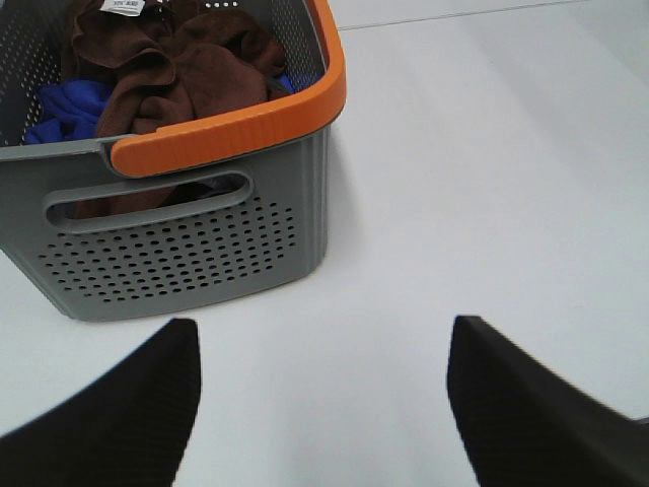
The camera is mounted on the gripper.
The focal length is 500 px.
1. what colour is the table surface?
The table surface is white.
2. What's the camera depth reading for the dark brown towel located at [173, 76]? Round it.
45 cm
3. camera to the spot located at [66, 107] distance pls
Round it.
45 cm
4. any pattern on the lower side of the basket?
Yes, it has rows of small slanted oval holes.
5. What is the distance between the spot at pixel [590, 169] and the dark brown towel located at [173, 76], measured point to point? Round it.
42 cm
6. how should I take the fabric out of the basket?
Pinch a raised fold near the top and lift straight up slowly, so it doesn't drag other pieces out or snag on the rim.
